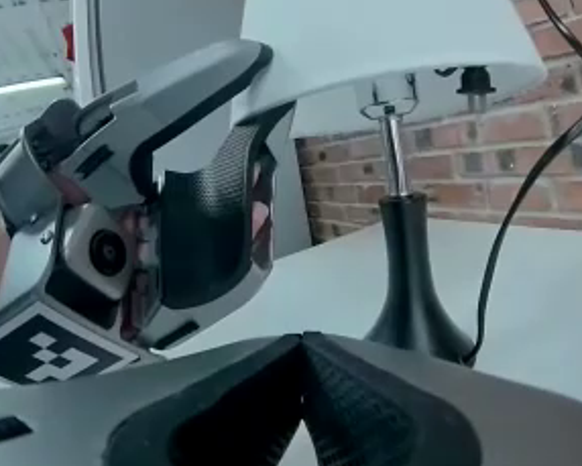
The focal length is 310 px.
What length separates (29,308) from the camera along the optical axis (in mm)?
83

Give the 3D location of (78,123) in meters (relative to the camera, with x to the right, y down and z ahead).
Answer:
(-0.110, -0.053, 0.134)

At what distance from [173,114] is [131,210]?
5.7 centimetres

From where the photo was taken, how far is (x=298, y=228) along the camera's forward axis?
0.922m

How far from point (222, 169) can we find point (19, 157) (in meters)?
0.091

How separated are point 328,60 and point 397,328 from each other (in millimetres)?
196

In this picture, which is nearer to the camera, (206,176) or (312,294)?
(206,176)

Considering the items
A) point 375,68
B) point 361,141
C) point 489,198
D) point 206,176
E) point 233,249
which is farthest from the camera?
point 361,141

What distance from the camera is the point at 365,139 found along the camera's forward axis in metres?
0.726

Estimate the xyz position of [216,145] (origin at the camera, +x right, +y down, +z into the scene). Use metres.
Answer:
(-0.192, -0.221, 0.753)

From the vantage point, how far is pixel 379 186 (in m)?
0.734

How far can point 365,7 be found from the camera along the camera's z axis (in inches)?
4.15

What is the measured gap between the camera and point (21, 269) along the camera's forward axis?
3.45 inches

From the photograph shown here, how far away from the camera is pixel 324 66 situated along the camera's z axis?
0.113m

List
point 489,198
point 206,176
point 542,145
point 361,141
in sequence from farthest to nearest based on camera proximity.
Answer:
point 361,141 → point 489,198 → point 542,145 → point 206,176

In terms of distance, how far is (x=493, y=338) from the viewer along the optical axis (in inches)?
9.41

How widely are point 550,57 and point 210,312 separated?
0.544 metres

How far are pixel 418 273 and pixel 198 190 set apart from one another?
16.3 cm

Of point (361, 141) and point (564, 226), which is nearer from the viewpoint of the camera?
point (564, 226)

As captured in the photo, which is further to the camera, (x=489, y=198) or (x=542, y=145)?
(x=489, y=198)

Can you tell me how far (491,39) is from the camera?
97 mm

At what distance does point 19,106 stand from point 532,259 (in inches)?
205.37

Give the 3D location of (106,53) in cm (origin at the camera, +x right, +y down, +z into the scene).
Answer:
(-43.8, -40.3, 58.3)
